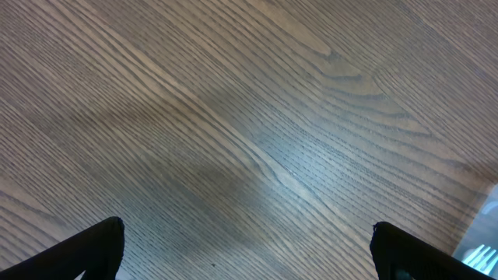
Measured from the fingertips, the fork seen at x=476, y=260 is 289mm away.
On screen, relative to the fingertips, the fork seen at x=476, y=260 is lower.
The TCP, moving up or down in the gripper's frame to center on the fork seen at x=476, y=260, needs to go 146mm down.
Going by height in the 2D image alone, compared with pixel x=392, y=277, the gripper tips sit higher.
